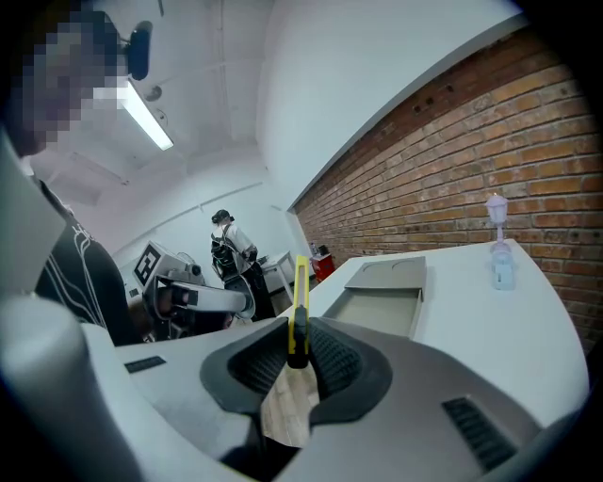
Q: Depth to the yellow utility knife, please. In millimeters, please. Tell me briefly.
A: Looking through the camera, the yellow utility knife is about 113 mm away.
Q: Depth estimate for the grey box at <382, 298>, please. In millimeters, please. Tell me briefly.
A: The grey box at <382, 298> sits 360 mm from the camera.
